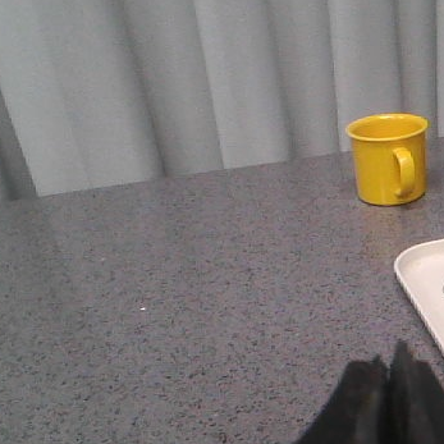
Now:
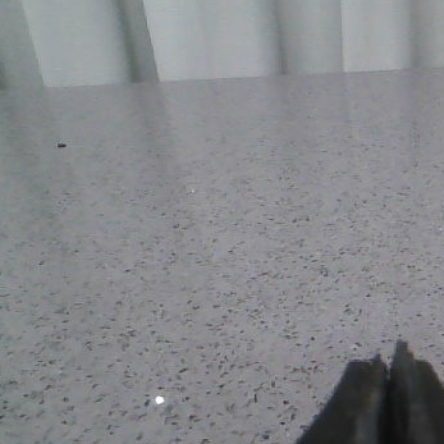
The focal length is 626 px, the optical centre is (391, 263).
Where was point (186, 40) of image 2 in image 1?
[60, 155]
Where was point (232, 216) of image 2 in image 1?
[131, 378]
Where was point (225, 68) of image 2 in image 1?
[104, 177]
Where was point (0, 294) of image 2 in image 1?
out of view
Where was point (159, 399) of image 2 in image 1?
out of view
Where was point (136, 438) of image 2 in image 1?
out of view
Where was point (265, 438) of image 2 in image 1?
out of view
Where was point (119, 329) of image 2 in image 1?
out of view
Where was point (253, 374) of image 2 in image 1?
out of view
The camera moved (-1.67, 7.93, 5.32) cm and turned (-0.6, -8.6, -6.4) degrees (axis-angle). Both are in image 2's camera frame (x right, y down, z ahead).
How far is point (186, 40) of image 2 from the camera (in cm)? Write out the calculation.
Same point in image 1: (60, 155)
Lens distortion: small
Without the rotation = (60, 155) rotated by (0.6, 8.6, 6.4) degrees = (185, 126)
Disparity in y = 126 − 40 = 86 px
Pixels from centre = 126 − 263 = -137 px
Depth = (focal length × move down − pixels from centre × move ahead) ÷ disparity = (626 × 7.93 − (-137) × 5.32) ÷ 86 = (4964.18 − (-728.84)) ÷ 86 = 5693.02 ÷ 86 = 66.2 cm
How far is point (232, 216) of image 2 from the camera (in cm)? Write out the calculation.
Same point in image 1: (131, 378)
Lens distortion: small
Without the rotation = (131, 378) rotated by (0.6, 8.6, 6.4) degrees = (226, 343)
Disparity in y = 343 − 216 = 127 px
Pixels from centre = 343 − 263 = 80 px
Depth = (focal length × move down − pixels from centre × move ahead) ÷ disparity = (626 × 7.93 − 80 × 5.32) ÷ 127 = (4964.18 − 425.6) ÷ 127 = 4538.58 ÷ 127 = 35.7 cm
